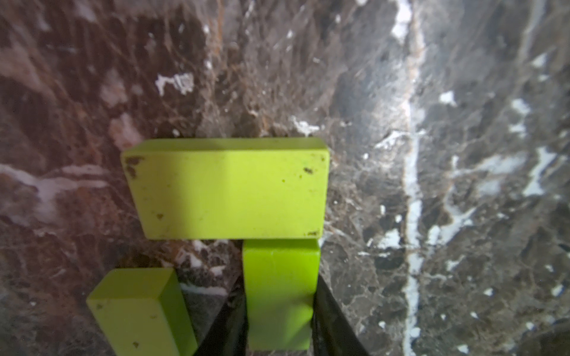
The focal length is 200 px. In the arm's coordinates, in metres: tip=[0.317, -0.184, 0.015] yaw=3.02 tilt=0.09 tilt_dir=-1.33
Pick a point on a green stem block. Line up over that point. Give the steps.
Green stem block: pixel (281, 293)
Where the gripper would land: (280, 285)
Offset right in the image ≈ 0.002 m
Offset up in the image ≈ 0.012 m (as if seen from straight overhead; perspective puts the point's pixel below the landing spot)
Image right, in the arm's axes = (cos(yaw), sin(yaw)) = (cos(3.02), sin(3.02)) = (-0.993, 0.121)
Image up, in the arm's axes = (-sin(yaw), cos(yaw)) = (-0.121, -0.993)
Move = offset right × image right + offset up × image up = 0.002 × (-0.993, 0.121) + 0.012 × (-0.121, -0.993) = (-0.003, -0.012) m
Target = tip + move = (0.317, -0.184) + (-0.003, -0.012) = (0.314, -0.196) m
Length of the move = √((-0.003)² + (-0.012)²) = 0.012 m
Lined up before moving (within 0.02 m)? 0.012 < 0.02, so yes
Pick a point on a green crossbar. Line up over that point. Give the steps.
Green crossbar: pixel (228, 188)
Where the gripper would land: (280, 285)
Offset right in the image ≈ -0.015 m
Offset up in the image ≈ 0.057 m
Image right, in the arm's axes = (cos(yaw), sin(yaw)) = (cos(3.02), sin(3.02)) = (-0.993, 0.121)
Image up, in the arm's axes = (-sin(yaw), cos(yaw)) = (-0.121, -0.993)
Move = offset right × image right + offset up × image up = -0.015 × (-0.993, 0.121) + 0.057 × (-0.121, -0.993) = (0.008, -0.058) m
Target = tip + move = (0.317, -0.184) + (0.008, -0.058) = (0.325, -0.242) m
Length of the move = √(0.008² + (-0.058)²) = 0.059 m
Lined up before moving (within 0.02 m)? 0.059 ≥ 0.02, so no
